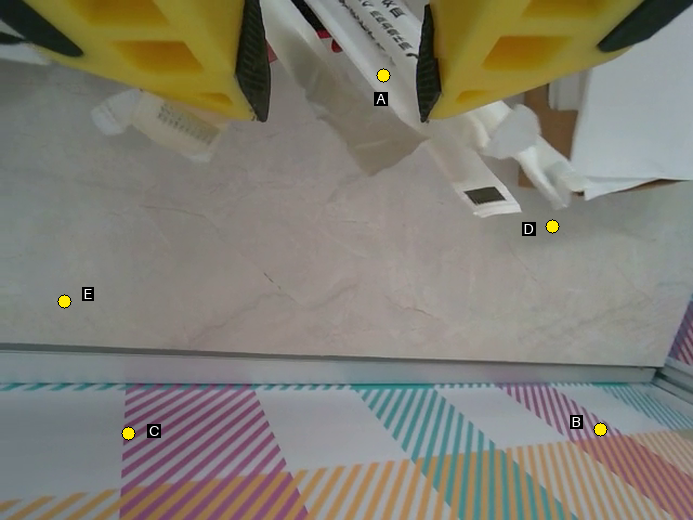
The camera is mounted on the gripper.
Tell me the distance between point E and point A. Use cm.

22.5 centimetres

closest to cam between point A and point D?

Point A is nearer the lens.

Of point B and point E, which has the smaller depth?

The closer one is point E.

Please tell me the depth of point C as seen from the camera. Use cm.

Close to 24.1 centimetres.

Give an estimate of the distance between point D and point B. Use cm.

approx 20.2 centimetres

